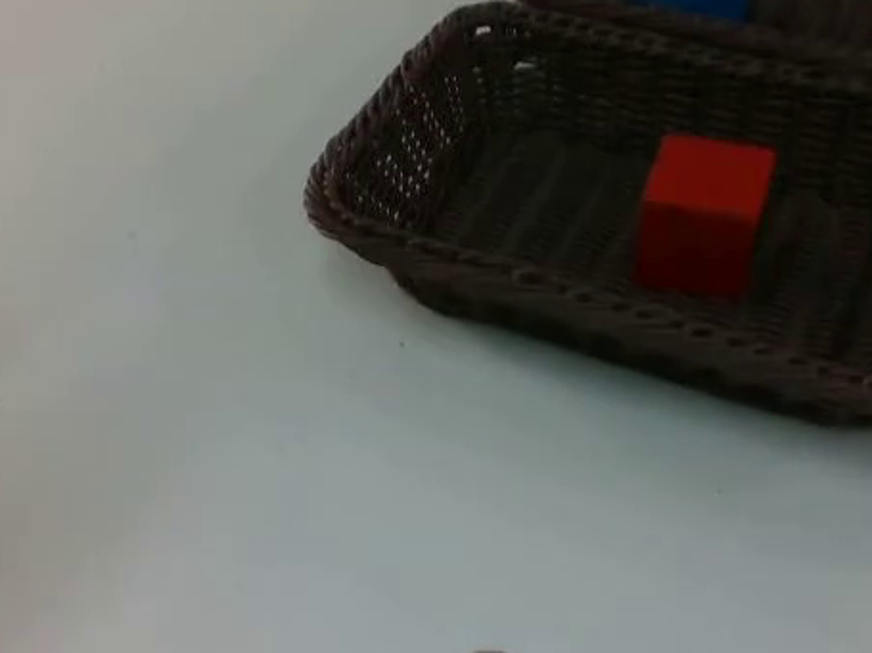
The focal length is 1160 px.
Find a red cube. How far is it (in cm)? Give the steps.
Location: (706, 190)
Opposite edges: (686, 292), (717, 140)
Size in pixels = sqrt((717 - 686)^2 + (292 - 140)^2) = 155 px
Actual size ≈ 6.7 cm
Depth = focal length * actual size / size in pixels = 1160 * 6.7 / 155 = 50.1 cm
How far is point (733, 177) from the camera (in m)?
0.499
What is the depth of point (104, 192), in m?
0.610
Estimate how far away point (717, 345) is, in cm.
44.1
